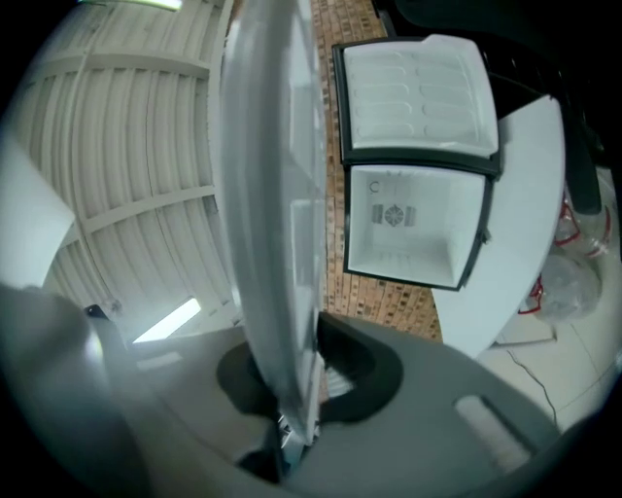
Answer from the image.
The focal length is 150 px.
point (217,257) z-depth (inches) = 66
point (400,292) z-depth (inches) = 34
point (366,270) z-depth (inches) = 21
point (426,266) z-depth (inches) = 19
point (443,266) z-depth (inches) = 19
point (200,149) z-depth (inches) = 48
